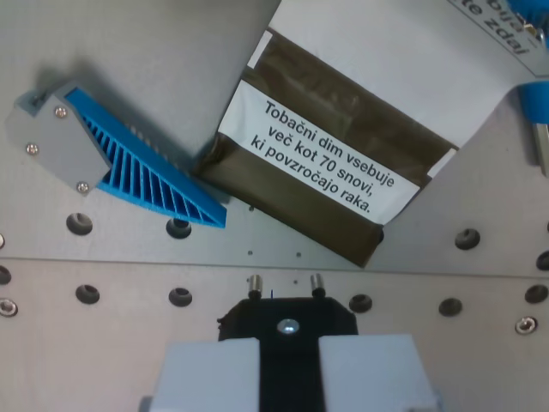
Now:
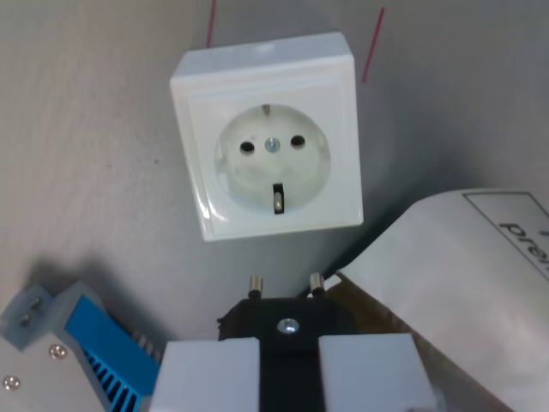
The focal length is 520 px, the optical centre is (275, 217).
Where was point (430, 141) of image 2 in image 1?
out of view
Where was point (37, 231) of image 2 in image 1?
[35, 40]
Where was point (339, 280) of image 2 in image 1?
[272, 37]
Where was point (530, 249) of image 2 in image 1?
out of view
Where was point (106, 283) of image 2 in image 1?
[95, 80]
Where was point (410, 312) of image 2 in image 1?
[336, 58]
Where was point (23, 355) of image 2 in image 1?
[36, 120]
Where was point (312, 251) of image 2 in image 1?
[249, 21]
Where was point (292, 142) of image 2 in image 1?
out of view
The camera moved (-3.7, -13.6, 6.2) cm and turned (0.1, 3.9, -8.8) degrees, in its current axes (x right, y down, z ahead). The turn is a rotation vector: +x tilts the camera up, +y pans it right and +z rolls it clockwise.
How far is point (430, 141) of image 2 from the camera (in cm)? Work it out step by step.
Match in image 1: out of view, so can't triangulate
Depth by eye ~ 22.7 cm
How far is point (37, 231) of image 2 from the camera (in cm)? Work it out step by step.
Match in image 1: (35, 40)
Lens distortion: small
Without the rotation = (35, 40) rotated by (-0.1, -3.9, 8.8) degrees = (22, -3)
Disparity in y = -3 - 231 = -234 px
Pixels from centre = -3 - 217 = -220 px
Depth = (focal length * move down - pixels from centre * move ahead) / disparity = (520 * (-13.6) - (-220) * 6.2) / (-234) = (-7072 - (-1364)) / (-234) = -5708 / (-234) = 24.4 cm
